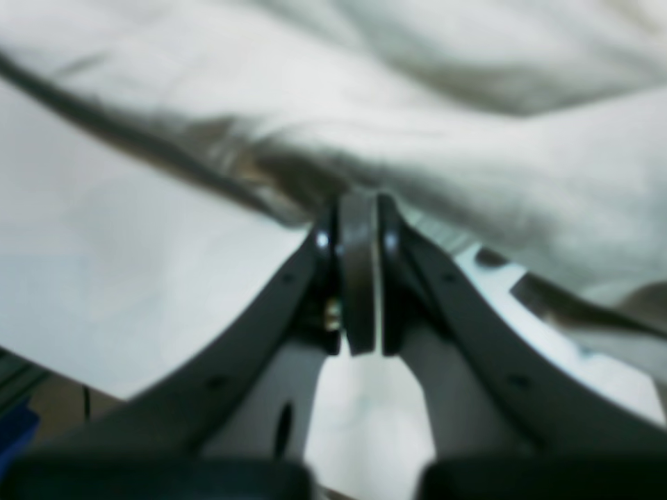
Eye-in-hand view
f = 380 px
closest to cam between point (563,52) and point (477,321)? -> Point (477,321).
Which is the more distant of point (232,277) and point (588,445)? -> Point (232,277).
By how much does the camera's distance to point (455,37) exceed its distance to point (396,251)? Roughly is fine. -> 3 cm.
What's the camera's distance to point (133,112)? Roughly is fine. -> 13 cm.
